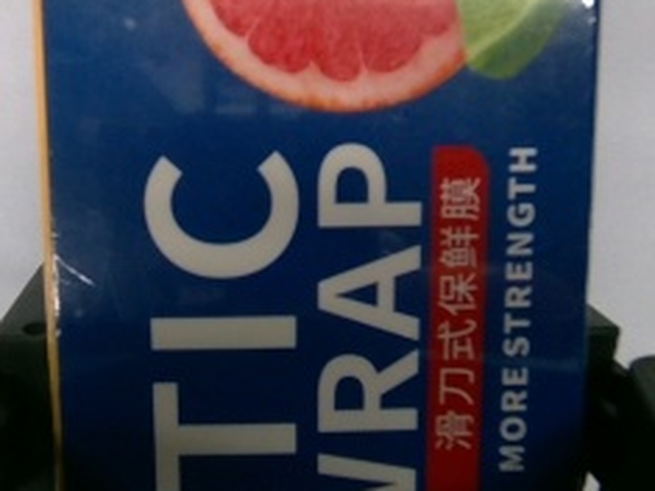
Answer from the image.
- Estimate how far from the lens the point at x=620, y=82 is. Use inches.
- 4.8in.
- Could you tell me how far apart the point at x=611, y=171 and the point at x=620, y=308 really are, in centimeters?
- 2.7cm.
